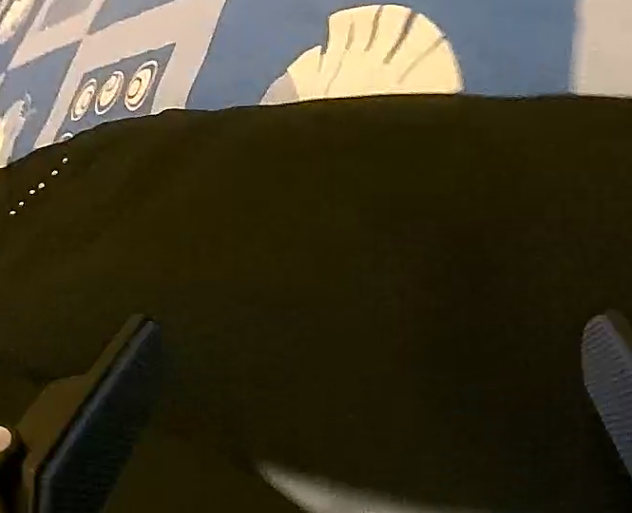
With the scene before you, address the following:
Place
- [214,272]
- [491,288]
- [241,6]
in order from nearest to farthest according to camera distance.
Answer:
1. [491,288]
2. [214,272]
3. [241,6]

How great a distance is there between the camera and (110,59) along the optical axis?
438 mm

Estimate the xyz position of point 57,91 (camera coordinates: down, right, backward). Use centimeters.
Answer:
(-14.4, -24.4, -49.2)

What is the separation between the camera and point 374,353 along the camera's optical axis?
18.5cm

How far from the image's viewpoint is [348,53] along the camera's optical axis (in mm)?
262

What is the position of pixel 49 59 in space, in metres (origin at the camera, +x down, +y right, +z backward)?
(-0.195, -0.286, -0.546)

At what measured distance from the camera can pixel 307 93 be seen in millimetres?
269

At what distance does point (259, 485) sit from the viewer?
0.207 m

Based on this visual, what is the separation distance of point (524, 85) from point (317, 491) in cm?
16.4

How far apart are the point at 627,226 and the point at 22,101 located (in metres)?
0.591

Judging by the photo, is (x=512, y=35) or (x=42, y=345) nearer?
(x=512, y=35)

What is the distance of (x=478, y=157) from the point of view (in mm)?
184

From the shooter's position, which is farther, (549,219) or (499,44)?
(499,44)

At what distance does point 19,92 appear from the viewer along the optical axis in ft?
1.877

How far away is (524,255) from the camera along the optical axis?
16.5cm

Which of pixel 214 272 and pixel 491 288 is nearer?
pixel 491 288

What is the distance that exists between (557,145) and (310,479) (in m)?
0.140

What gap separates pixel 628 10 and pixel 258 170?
0.538ft

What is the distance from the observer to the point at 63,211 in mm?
352

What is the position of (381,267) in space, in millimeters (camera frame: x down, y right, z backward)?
(4, 21, -191)

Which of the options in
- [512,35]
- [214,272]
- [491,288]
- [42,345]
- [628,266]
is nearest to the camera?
[628,266]

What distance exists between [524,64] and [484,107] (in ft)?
0.099

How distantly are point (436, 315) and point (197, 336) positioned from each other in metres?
0.102
